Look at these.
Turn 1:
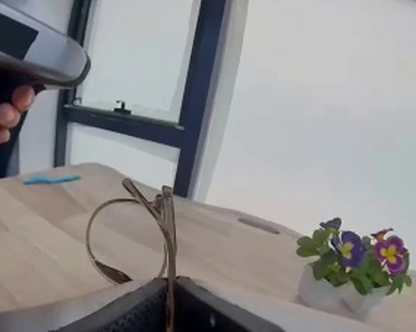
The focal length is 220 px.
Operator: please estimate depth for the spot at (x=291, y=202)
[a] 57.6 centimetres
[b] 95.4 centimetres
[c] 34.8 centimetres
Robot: [b]
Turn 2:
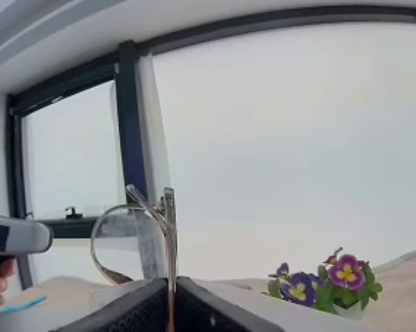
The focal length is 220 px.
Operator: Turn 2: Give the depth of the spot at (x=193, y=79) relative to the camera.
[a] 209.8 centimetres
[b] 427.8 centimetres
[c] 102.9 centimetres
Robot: [c]
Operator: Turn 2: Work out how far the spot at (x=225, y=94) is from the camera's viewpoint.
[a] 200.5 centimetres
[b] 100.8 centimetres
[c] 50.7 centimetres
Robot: [b]
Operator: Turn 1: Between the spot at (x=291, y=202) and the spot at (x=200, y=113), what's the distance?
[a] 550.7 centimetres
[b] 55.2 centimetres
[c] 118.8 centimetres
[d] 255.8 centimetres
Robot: [b]
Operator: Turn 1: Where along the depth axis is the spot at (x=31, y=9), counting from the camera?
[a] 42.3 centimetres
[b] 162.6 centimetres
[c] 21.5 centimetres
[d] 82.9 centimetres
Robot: [d]
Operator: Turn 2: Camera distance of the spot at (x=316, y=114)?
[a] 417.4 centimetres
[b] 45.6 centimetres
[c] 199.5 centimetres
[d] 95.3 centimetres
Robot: [d]
